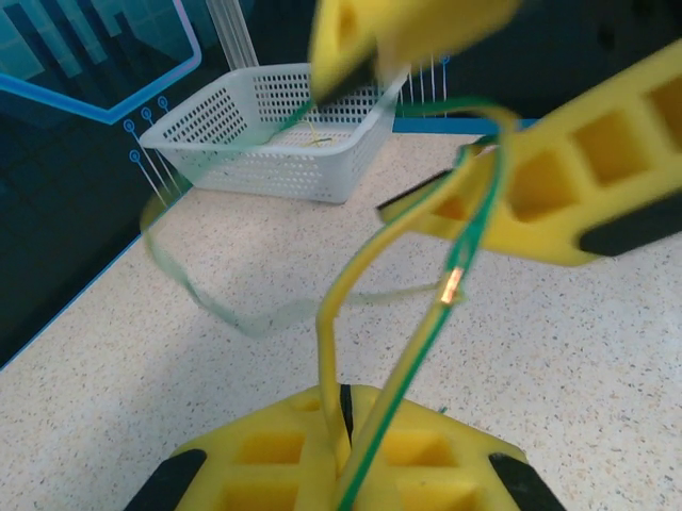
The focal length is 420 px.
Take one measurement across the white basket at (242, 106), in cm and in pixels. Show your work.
Physical size ≈ 34.2 cm
Edge pixels: (163, 116), (385, 140)
Size in the image = √((385 - 163)² + (140 - 116)²) = 223 px
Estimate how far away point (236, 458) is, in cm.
6.3
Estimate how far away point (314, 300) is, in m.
0.44
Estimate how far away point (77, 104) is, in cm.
52.5
